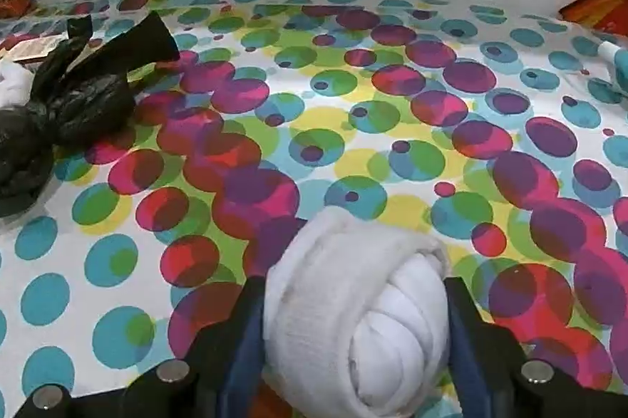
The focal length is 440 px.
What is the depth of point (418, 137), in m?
0.198
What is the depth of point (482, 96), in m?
0.221
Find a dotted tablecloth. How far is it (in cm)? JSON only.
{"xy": [5, 320], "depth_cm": 12.7}
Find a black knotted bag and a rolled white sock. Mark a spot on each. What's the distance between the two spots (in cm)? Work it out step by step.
Black knotted bag: pixel (40, 127), depth ≈ 16.6 cm
Rolled white sock: pixel (361, 320), depth ≈ 9.5 cm
Difference across the image ≈ 15.6 cm
Depth difference = 16.6 - 9.5 = 7.1 cm
Total distance = sqrt(difference across the image^2 + depth difference^2) = sqrt(15.6^2 + 7.1^2) = 17.1 cm
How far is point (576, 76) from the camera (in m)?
0.236
